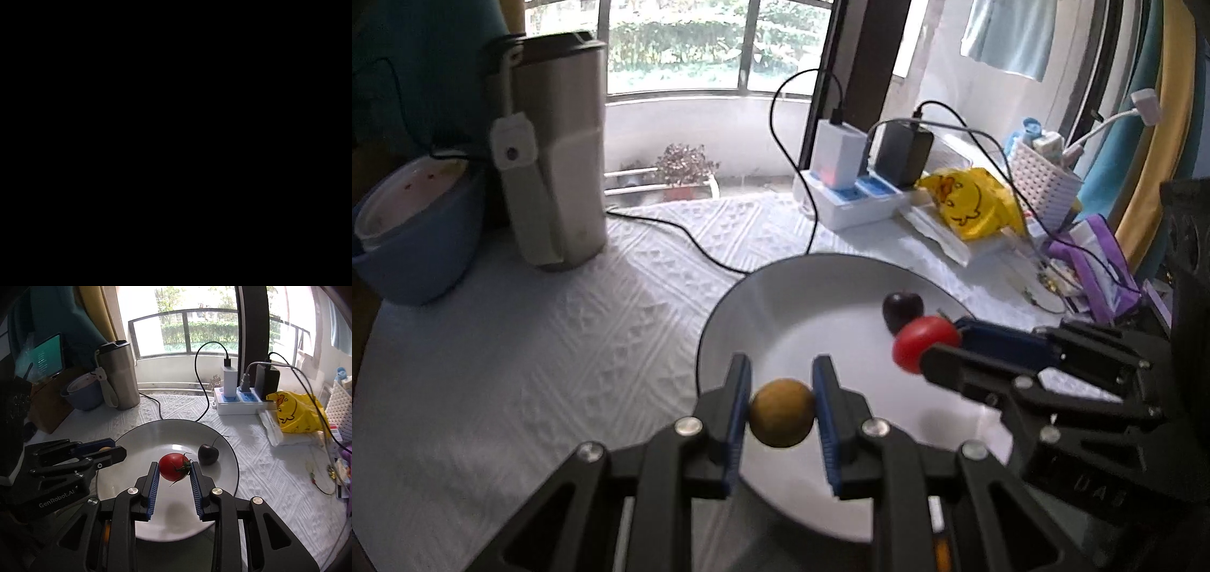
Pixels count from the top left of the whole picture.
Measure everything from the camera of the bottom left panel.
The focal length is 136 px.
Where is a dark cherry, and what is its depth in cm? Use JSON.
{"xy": [207, 454], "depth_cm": 16.3}
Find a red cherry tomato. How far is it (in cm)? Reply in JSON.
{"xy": [173, 466], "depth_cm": 11.5}
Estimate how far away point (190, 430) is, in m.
0.208
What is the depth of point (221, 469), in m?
0.159
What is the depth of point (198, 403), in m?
0.297
